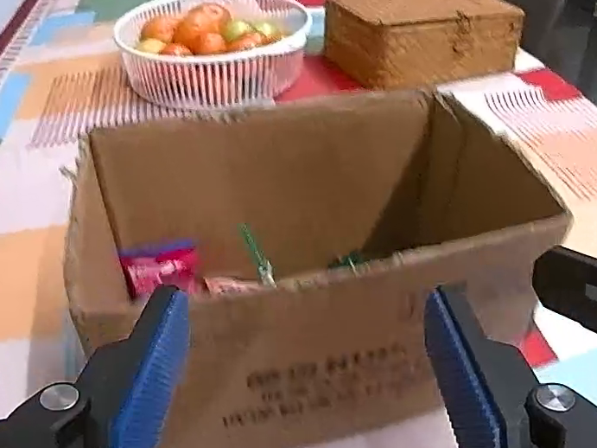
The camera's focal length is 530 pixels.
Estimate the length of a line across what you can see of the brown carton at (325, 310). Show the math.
Physical size ~ 20.1 cm
Endpoints: (297, 103), (343, 435)
Size in the image = sqrt((343 - 297)**2 + (435 - 103)**2) = 335 px
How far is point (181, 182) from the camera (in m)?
0.327
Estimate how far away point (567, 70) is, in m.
1.863
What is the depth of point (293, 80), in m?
0.668
